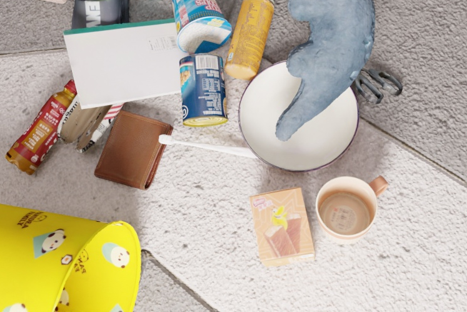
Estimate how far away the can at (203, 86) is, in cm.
95.0
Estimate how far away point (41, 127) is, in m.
0.969
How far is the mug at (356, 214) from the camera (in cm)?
82.9
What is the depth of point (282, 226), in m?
0.803
